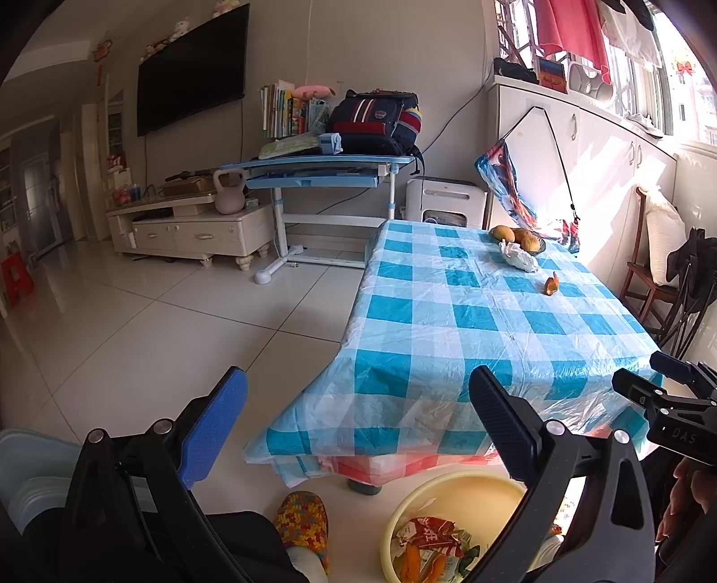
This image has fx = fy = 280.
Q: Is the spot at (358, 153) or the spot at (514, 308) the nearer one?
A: That's the spot at (514, 308).
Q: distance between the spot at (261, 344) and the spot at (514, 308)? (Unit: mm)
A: I'd say 816 millimeters.
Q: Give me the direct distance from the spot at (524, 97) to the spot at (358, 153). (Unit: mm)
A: Straight line: 769 millimeters.
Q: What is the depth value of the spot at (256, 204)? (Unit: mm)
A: It's about 1405 millimeters away.
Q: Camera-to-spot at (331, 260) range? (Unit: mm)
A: About 1459 millimeters.
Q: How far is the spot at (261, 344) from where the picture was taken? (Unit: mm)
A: Maybe 921 millimeters.
